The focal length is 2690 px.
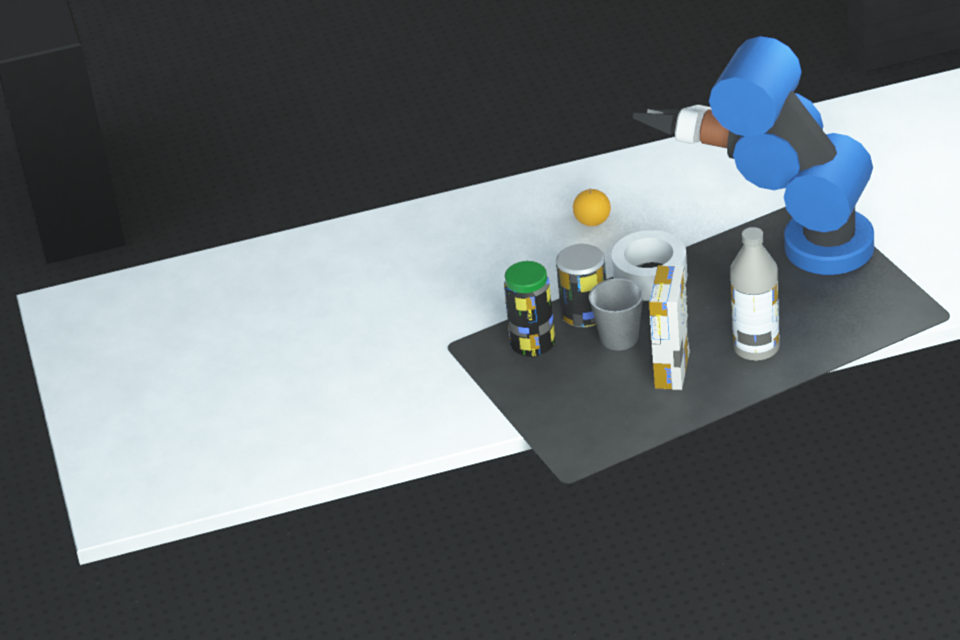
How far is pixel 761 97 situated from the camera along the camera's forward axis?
3.980m

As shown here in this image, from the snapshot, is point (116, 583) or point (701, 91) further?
point (701, 91)

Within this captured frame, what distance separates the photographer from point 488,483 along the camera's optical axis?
4.829 m

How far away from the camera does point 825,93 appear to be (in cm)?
567.4

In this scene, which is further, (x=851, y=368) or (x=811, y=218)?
(x=851, y=368)

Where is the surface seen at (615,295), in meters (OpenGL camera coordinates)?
(0.204, 0.037, -4.049)

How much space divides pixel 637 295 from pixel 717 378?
0.584 feet

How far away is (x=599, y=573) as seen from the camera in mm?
4627

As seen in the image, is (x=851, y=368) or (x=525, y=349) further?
(x=851, y=368)

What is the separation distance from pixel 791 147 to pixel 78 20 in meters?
2.583

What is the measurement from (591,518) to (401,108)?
1.365m

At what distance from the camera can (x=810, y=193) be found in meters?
4.053

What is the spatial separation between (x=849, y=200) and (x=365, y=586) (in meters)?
1.164

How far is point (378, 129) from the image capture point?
18.775 feet

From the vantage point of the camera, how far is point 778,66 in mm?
4012

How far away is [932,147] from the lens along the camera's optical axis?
4.365 metres

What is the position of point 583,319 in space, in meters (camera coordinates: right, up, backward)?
(0.157, 0.001, -4.072)
